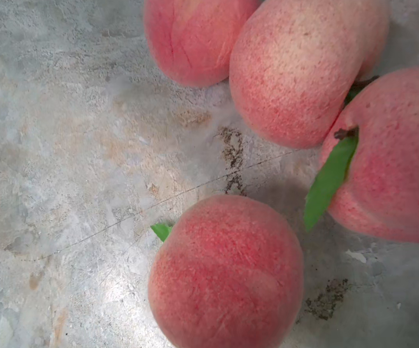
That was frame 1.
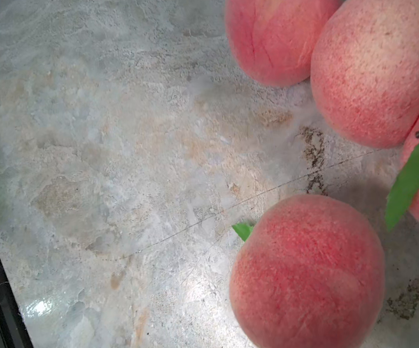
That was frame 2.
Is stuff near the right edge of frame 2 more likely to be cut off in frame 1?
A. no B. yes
A
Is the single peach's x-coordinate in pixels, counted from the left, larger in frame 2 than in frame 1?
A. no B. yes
B
